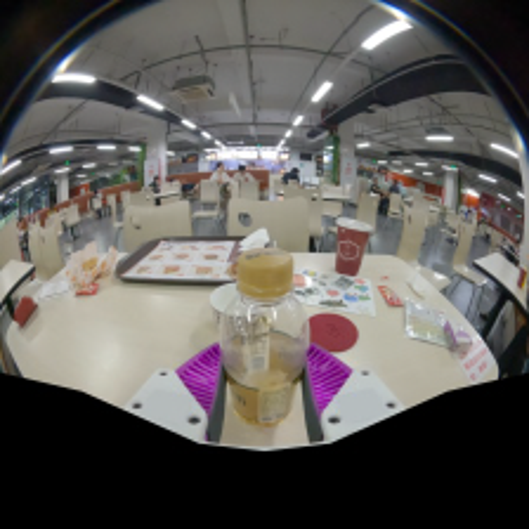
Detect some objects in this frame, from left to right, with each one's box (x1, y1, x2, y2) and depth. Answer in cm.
brown serving tray: [116, 236, 243, 286], 54.3 cm
beige chair: [123, 201, 191, 253], 77.9 cm
beige chair: [191, 179, 222, 222], 366.6 cm
white bowl: [210, 283, 236, 324], 27.6 cm
beige chair: [227, 196, 309, 253], 82.7 cm
crumpled white napkin: [239, 229, 269, 250], 58.3 cm
beige chair: [241, 182, 260, 201], 398.2 cm
round red coaster: [309, 314, 359, 352], 29.6 cm
red paper cup: [335, 217, 373, 276], 41.6 cm
red sauce packet: [378, 286, 404, 307], 38.8 cm
beige chair: [385, 194, 404, 227], 374.6 cm
beige chair: [397, 210, 451, 290], 118.5 cm
clear plastic packet: [404, 298, 449, 347], 29.1 cm

